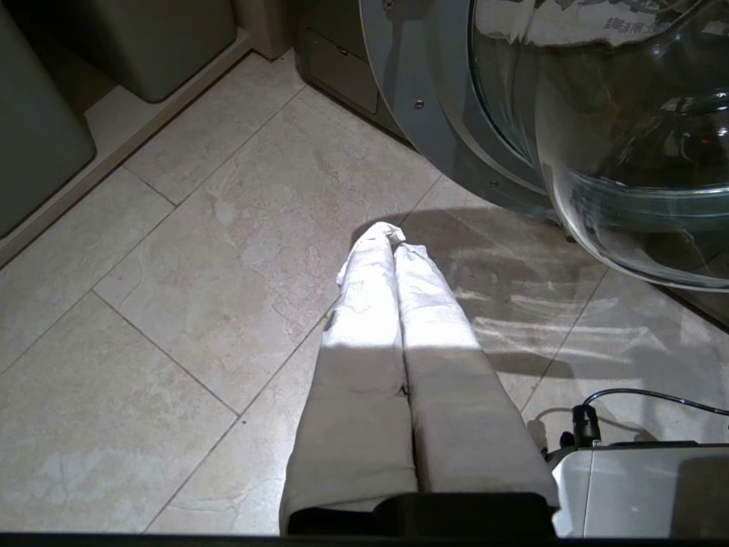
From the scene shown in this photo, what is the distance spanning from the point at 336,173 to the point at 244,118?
0.744 ft

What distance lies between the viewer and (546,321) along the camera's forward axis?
0.837 m

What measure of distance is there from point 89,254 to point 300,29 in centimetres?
54.5

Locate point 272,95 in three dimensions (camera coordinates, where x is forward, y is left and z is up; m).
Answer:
(1.006, 0.190, 0.363)

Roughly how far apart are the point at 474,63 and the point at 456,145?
0.294 ft

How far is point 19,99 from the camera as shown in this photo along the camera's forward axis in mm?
671

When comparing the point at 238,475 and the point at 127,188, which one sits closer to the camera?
the point at 238,475

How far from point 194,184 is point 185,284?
20.1cm

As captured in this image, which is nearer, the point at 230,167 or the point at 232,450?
the point at 232,450

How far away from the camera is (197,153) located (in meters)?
0.938

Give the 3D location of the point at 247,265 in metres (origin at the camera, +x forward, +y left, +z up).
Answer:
(0.851, 0.205, 0.014)

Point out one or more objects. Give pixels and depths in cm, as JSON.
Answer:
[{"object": "pale tiled floor", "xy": [111, 343], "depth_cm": 77.9}]

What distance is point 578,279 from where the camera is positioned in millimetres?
870

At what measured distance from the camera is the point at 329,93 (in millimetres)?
979

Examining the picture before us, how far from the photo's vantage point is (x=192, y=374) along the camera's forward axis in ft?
2.521

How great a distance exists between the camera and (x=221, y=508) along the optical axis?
2.279ft

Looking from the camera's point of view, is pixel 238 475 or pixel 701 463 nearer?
pixel 701 463

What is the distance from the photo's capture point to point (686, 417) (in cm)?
78.3
